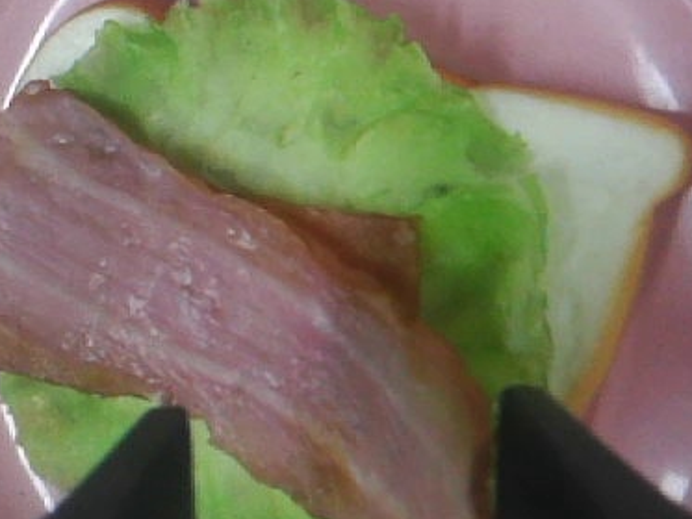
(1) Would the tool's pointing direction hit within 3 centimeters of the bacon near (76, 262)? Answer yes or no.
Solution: No.
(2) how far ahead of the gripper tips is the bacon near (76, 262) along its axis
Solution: 2.3 inches forward.
